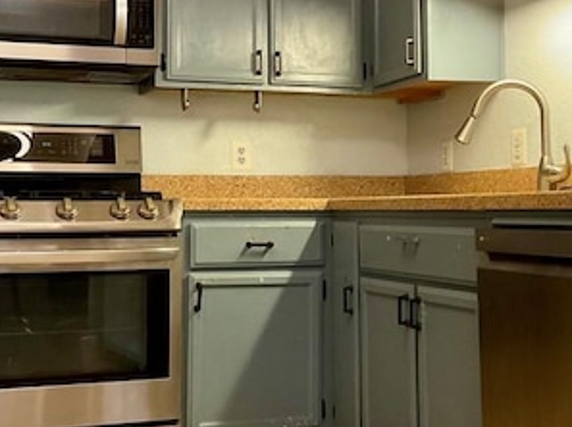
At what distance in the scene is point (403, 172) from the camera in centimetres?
416

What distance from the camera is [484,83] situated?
3.60 meters

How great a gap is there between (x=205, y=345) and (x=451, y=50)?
1328mm

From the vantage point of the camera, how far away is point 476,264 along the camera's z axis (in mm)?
2486

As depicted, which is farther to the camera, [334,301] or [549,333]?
[334,301]

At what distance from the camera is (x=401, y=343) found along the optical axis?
9.58 feet

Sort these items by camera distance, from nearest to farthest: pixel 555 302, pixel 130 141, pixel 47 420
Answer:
pixel 555 302
pixel 47 420
pixel 130 141

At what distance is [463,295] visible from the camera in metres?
2.57

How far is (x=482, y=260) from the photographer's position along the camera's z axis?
2.42m

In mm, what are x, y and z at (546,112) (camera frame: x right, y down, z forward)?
(774, -302, 2975)

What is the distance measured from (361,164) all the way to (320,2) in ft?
2.32

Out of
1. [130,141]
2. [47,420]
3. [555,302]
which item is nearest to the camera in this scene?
[555,302]

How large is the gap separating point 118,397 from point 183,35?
1.32 meters

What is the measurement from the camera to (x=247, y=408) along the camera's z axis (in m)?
3.33

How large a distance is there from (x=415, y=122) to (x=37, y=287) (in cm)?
177

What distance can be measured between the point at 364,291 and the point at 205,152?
103 cm

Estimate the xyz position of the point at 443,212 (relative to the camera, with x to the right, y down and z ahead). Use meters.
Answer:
(0.42, 0.00, 2.65)

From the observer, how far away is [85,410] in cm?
311

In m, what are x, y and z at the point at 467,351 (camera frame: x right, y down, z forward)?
(0.46, 0.35, 2.57)

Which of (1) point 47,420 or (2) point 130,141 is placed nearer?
(1) point 47,420

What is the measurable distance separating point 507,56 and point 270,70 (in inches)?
34.0

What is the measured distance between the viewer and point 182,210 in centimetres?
323
